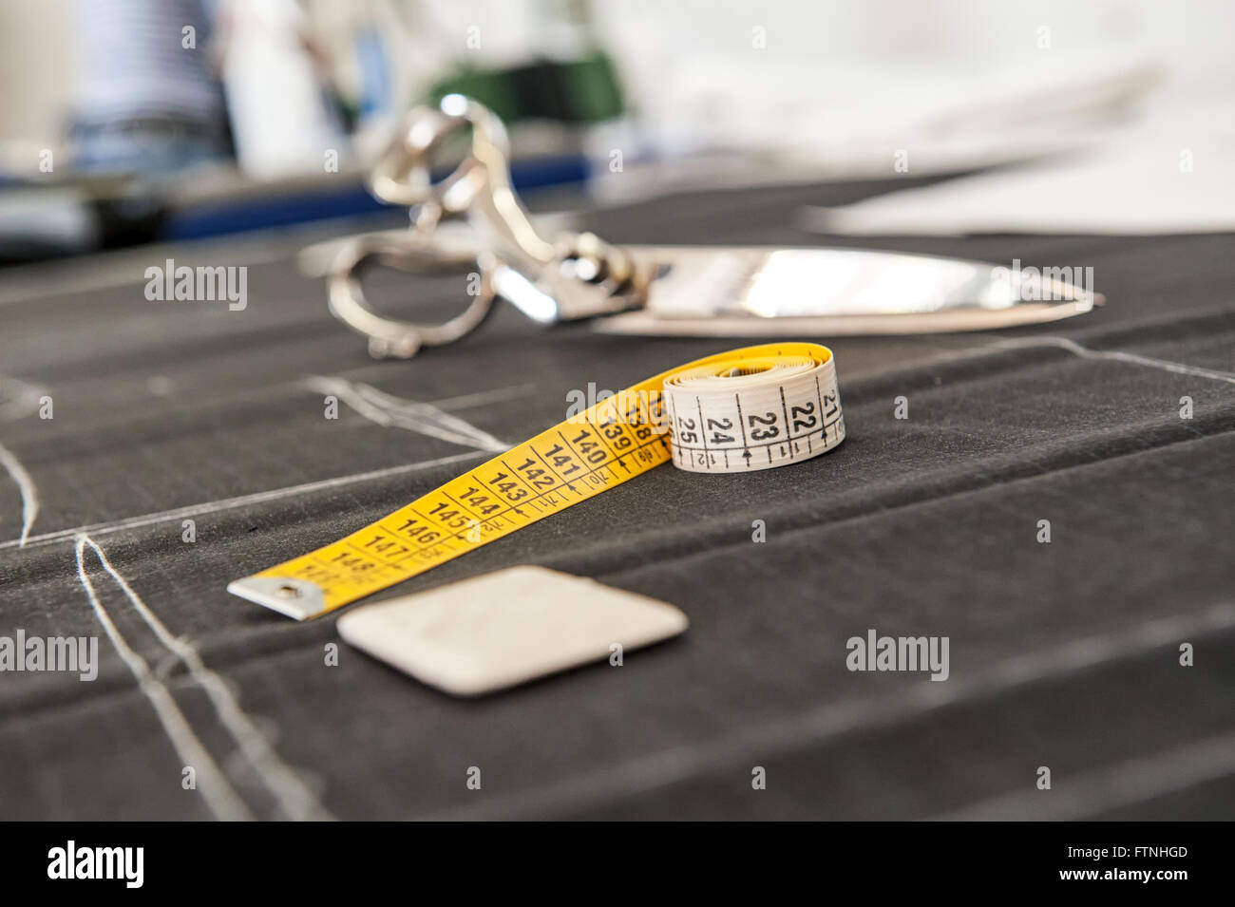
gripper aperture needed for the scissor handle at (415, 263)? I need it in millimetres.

About 54 mm

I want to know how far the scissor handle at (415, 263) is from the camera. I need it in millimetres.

About 642 mm

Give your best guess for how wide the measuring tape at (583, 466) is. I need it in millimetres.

About 19 mm

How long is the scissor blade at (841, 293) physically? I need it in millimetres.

About 148 mm

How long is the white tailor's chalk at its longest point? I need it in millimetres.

About 65 mm

